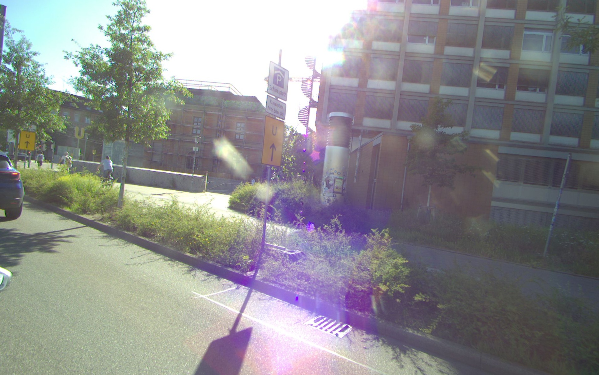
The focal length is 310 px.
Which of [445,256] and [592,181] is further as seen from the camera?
[592,181]

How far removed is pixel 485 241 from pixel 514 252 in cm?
79

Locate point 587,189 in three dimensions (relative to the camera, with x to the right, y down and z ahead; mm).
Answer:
(15522, -335, 16665)

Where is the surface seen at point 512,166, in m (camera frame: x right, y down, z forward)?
(11.80, -1.61, 17.19)

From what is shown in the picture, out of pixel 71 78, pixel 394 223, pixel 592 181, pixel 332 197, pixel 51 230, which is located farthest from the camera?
pixel 592 181

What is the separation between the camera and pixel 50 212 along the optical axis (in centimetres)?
914

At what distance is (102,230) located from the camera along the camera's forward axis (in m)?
7.50

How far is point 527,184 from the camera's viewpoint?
17.1 m

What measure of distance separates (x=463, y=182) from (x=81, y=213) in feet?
58.4

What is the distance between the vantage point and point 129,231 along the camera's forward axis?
7340 millimetres

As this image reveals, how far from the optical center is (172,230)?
22.1 ft

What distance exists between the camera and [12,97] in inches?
574

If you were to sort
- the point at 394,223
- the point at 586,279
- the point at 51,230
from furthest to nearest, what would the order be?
the point at 394,223, the point at 586,279, the point at 51,230

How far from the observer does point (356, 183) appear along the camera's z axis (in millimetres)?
25638

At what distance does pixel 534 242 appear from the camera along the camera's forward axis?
971cm

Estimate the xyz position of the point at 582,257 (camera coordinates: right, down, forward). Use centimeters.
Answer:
(791, 167, 865)

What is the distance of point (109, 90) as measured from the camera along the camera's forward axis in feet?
28.8

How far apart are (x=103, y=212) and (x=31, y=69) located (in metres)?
12.8

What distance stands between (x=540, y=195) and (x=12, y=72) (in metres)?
28.2

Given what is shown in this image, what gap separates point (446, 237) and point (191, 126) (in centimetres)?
3930

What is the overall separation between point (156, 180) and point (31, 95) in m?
11.1

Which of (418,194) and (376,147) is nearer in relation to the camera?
(418,194)

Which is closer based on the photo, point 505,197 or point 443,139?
point 443,139
